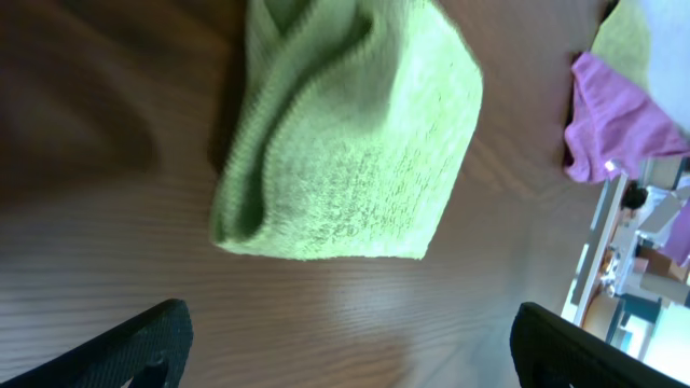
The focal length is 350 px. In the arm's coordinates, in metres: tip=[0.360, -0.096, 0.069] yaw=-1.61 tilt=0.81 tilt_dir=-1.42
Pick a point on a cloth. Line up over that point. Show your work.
Cloth: pixel (362, 98)
Where the gripper would land: (240, 251)
Gap right in the picture ≈ 0.043 m
Gap up in the picture ≈ 0.055 m
Picture right, in the arm's axes = (cos(yaw), sin(yaw)) = (cos(-1.61), sin(-1.61)) = (-0.039, -0.999)
Picture up, in the arm's axes = (-sin(yaw), cos(yaw)) = (0.999, -0.039)
Move = gap right × picture right + gap up × picture up = 0.043 × (-0.039, -0.999) + 0.055 × (0.999, -0.039) = (0.053, -0.045) m
New position = tip + move = (0.360, -0.096) + (0.053, -0.045) = (0.413, -0.141) m
Length of the move = √(0.053² + (-0.045)²) = 0.070 m
Lined up before the move (within 0.02 m)? 0.070 ≥ 0.02, so no
